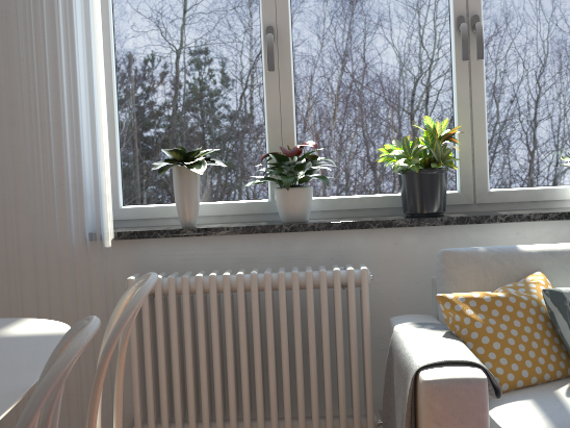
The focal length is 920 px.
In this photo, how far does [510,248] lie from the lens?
10.4 ft

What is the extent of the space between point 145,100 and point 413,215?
46.3 inches

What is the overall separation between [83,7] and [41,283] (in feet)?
3.41

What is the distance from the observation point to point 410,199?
11.5 feet

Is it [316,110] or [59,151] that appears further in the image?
[316,110]

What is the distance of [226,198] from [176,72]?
55 centimetres

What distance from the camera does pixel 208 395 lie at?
132 inches

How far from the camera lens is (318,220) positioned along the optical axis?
3.61 meters

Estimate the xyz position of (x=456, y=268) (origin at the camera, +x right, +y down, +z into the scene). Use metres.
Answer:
(0.58, 0.18, 3.16)

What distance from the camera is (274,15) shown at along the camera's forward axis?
3669 millimetres

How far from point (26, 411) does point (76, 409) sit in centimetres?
221

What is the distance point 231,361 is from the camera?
3.31 m

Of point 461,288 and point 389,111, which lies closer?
point 461,288

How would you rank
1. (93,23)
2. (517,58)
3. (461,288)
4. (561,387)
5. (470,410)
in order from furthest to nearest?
1. (517,58)
2. (93,23)
3. (461,288)
4. (561,387)
5. (470,410)

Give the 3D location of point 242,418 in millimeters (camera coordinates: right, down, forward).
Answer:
(-162, 781, 3542)

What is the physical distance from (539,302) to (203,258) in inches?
49.5

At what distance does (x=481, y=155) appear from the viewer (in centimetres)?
369

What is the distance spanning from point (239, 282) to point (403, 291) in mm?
646

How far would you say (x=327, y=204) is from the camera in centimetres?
371

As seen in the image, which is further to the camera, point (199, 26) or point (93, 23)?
point (199, 26)

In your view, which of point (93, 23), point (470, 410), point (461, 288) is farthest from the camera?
point (93, 23)

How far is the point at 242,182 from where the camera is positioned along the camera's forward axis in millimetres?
3748

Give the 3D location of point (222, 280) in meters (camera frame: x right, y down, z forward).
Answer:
(-0.23, 0.24, 3.34)
